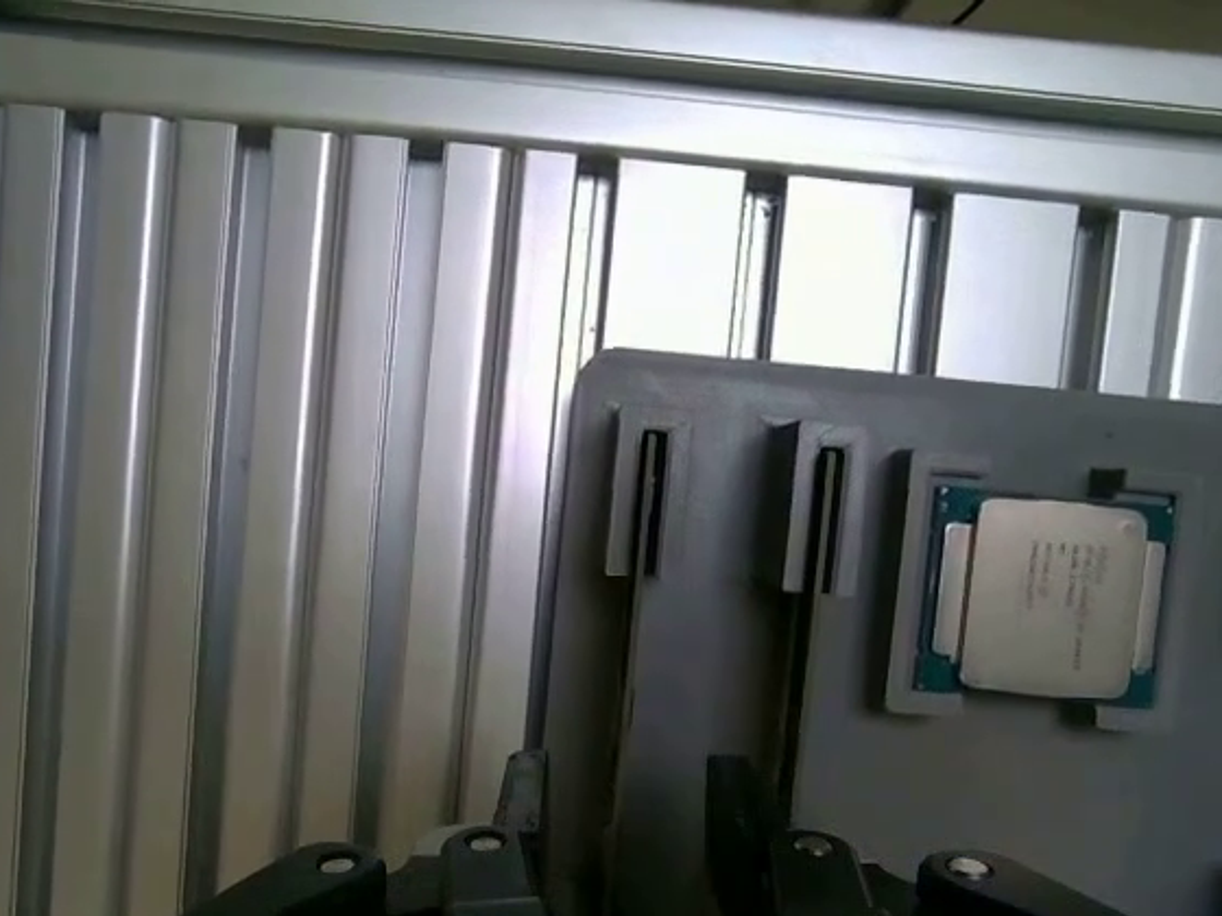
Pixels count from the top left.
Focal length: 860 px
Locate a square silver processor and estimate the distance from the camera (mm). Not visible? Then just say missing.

(1041, 596), 184 mm

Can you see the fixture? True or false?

True.

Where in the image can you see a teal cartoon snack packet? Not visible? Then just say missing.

missing

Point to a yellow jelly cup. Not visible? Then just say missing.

missing

